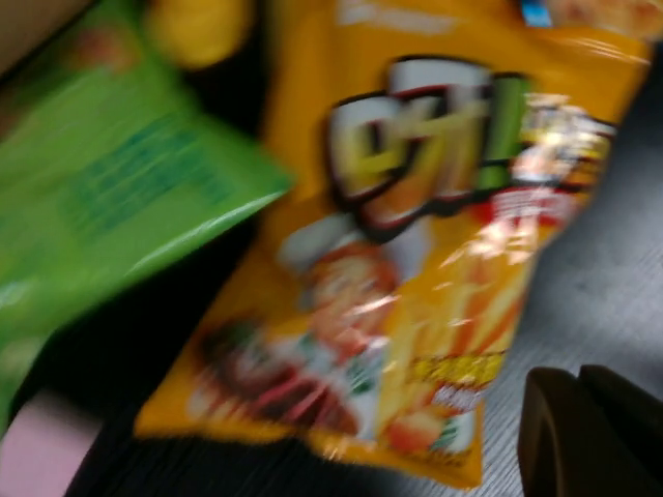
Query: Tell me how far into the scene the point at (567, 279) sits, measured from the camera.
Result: About 33.6 centimeters.
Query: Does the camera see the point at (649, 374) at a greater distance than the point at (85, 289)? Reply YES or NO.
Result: YES
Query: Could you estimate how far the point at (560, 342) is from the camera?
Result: Close to 33.4 centimeters.
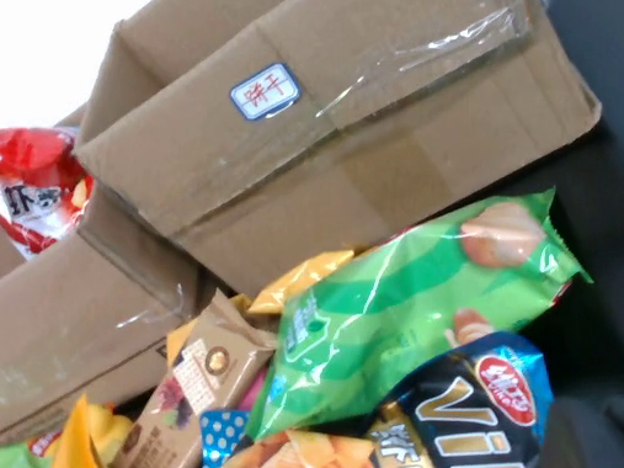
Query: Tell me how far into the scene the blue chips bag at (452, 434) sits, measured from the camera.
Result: About 33.6 centimeters.
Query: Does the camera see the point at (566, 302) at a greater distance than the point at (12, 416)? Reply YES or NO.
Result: NO
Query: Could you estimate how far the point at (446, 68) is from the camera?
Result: Close to 42.6 centimeters.
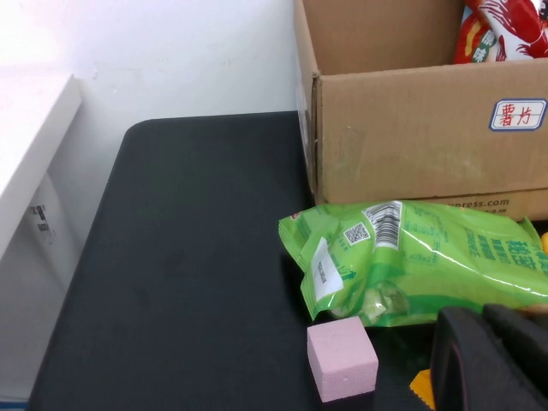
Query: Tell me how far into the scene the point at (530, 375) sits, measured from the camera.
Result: About 8.9 centimeters.
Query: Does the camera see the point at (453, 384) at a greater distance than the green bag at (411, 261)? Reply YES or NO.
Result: NO
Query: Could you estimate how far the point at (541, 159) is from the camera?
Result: Close to 40.0 centimeters.
